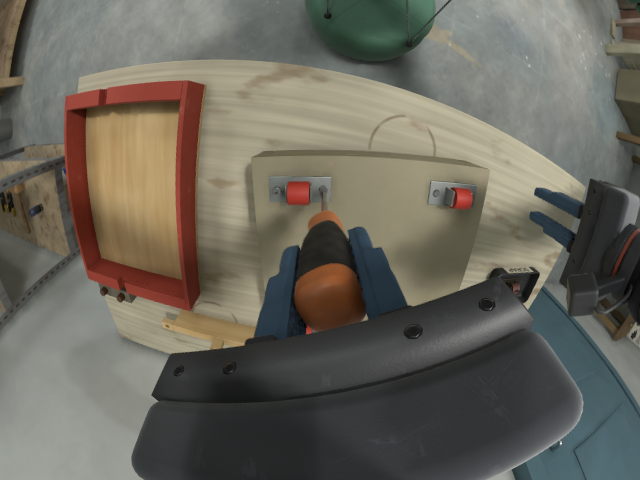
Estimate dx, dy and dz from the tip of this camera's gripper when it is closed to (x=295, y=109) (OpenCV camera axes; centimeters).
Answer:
(-3.8, -18.7, 16.1)

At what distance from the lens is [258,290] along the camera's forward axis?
449 millimetres

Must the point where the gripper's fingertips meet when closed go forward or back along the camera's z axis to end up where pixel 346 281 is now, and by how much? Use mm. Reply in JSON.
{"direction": "back", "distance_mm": 53}

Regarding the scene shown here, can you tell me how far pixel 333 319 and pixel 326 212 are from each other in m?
0.093

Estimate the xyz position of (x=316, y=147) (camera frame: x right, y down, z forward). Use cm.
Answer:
(-0.5, -13.1, 33.9)

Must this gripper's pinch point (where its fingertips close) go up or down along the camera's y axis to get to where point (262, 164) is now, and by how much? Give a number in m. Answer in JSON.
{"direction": "up", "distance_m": 0.095}

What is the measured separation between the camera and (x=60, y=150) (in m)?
0.871

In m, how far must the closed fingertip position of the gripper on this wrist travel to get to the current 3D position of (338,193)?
0.160

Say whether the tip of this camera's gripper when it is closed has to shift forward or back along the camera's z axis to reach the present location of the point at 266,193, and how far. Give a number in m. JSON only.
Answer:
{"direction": "forward", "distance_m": 0.144}

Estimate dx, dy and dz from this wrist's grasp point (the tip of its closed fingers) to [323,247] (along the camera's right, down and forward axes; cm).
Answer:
(-0.3, -0.3, -2.9)

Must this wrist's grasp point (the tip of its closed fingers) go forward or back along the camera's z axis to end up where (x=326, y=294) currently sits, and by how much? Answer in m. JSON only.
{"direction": "back", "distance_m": 0.054}

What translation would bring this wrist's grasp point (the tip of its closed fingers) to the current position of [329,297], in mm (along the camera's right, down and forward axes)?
(-1, 16, -55)

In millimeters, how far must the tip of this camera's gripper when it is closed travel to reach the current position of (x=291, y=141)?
237

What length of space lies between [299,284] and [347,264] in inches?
0.91

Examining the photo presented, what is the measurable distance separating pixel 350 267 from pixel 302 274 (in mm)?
22

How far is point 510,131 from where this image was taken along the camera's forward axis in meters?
0.994

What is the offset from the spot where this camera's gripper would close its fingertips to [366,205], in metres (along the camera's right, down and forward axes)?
(0.053, -0.049, 0.153)

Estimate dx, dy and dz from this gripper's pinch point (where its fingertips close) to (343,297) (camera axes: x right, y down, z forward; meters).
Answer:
(0.005, 0.016, -0.055)

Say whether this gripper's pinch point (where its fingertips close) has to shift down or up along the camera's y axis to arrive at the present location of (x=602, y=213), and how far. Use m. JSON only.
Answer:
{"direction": "up", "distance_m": 0.029}

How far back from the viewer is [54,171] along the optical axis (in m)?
0.547
